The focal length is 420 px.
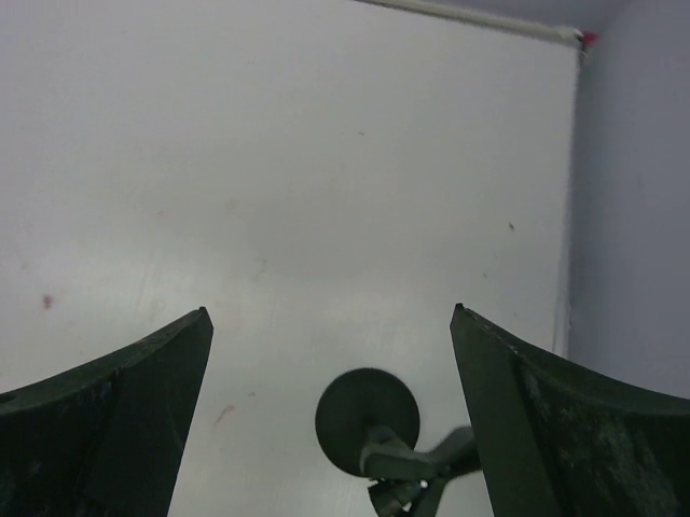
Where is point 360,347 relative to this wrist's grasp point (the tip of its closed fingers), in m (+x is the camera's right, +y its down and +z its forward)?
(0.020, 0.076, 0.320)

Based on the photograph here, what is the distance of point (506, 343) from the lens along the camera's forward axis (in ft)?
0.34

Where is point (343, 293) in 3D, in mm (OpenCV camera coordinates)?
(-5, 37, 481)

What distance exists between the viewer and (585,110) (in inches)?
21.97

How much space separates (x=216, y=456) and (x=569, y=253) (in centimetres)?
46.5

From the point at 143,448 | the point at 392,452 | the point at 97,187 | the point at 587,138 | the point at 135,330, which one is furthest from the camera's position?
the point at 587,138

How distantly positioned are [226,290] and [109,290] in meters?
0.13

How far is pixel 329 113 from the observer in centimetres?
52.9

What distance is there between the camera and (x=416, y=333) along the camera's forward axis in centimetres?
47.6

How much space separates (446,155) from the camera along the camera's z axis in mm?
525

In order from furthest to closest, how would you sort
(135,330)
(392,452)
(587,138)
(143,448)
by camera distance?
1. (587,138)
2. (135,330)
3. (392,452)
4. (143,448)

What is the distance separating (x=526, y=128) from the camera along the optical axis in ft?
1.77

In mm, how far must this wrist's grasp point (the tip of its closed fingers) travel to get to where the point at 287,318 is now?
331

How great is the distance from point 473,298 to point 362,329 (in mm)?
133

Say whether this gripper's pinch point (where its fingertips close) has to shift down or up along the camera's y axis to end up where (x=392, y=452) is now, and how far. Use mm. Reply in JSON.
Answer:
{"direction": "down", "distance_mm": 83}

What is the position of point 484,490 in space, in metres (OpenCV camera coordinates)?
(0.144, 0.243, 0.443)

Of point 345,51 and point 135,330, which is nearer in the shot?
point 135,330

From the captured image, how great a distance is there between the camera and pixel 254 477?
0.43 m

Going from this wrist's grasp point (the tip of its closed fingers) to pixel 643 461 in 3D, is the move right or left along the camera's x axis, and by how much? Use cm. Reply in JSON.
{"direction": "right", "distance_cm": 4.5}

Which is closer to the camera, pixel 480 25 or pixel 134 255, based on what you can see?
pixel 134 255

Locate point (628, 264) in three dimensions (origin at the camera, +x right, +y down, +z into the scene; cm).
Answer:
(29.6, 0.4, 44.2)

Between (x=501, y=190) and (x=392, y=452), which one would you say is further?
(x=501, y=190)

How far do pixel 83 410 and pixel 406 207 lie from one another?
456 millimetres

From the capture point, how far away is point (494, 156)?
52.9cm

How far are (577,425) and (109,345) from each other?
0.49 m

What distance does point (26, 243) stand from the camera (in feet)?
1.55

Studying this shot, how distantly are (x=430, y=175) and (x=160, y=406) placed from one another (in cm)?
46.0
